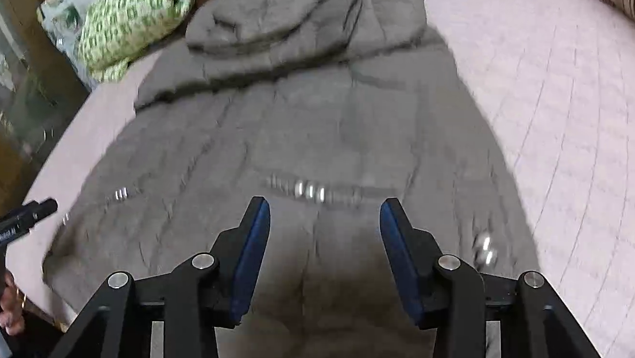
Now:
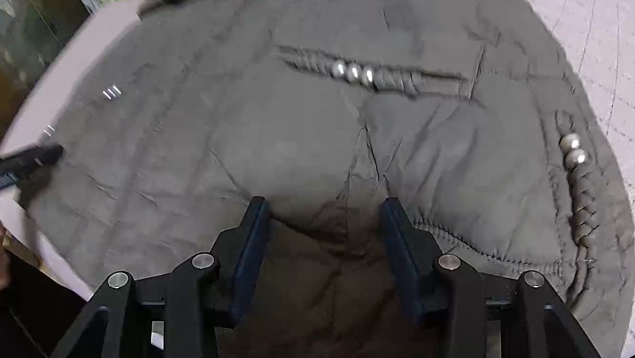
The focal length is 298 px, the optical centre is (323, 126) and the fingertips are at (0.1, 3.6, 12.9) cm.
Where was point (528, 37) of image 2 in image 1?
[460, 139]
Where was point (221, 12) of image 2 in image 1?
[207, 120]
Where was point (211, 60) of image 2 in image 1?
[202, 175]
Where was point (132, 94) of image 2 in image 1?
[140, 202]
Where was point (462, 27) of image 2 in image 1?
[402, 137]
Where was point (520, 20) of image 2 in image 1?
[457, 118]
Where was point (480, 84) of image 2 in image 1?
[411, 195]
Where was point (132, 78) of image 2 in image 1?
[138, 186]
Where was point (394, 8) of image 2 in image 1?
[348, 122]
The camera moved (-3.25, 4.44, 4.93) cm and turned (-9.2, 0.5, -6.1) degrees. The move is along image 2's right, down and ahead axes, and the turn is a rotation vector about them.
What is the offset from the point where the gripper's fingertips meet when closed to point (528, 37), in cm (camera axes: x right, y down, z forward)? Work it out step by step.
Same point in image 1: (460, 139)
Lens distortion: too large to triangulate
Estimated depth ≈ 15.4 cm
Right of the camera ≈ 13.3 cm
Down from the camera ≈ -5.8 cm
From the fingertips = (right, down, depth) - fingertips = (13.3, -5.8, 15.4) - (0.1, 3.6, 12.9) = (13.2, -9.4, 2.5) cm
If I closed now, would that point be between the fingertips? no
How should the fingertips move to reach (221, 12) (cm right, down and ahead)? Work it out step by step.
Same point in image 1: (207, 120)
Lens distortion: too large to triangulate
Estimated depth ≈ 29.7 cm
Right of the camera ≈ -11.2 cm
Down from the camera ≈ -12.5 cm
From the fingertips = (right, down, depth) - fingertips = (-11.2, -12.5, 29.7) - (0.1, 3.6, 12.9) = (-11.3, -16.1, 16.8) cm
If I closed now, would that point be between the fingertips? no
